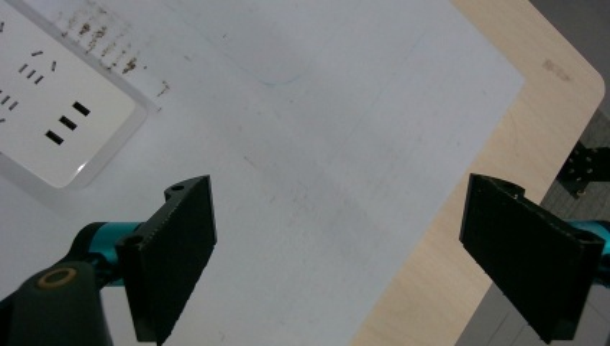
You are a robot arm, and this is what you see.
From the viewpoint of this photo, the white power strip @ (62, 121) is 8.9 inches away.
